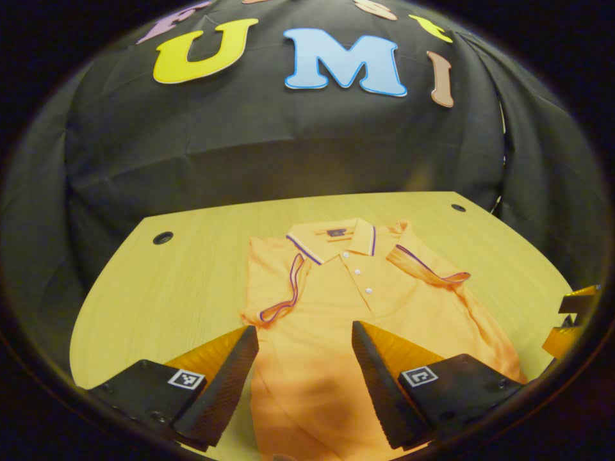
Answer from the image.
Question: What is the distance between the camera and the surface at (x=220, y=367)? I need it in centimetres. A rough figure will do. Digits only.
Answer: 8

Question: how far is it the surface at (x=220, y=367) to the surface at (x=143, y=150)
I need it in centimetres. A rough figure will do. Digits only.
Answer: 69

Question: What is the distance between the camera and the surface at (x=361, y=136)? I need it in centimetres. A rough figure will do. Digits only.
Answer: 53

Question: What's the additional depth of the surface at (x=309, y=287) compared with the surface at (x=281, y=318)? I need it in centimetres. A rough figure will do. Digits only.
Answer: 5

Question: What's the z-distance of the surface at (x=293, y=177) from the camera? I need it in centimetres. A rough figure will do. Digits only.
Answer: 58

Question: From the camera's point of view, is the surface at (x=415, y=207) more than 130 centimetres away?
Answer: no

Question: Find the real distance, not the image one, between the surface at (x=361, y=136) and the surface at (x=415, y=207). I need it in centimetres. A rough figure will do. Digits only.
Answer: 29

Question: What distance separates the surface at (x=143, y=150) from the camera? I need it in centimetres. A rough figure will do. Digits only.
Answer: 44

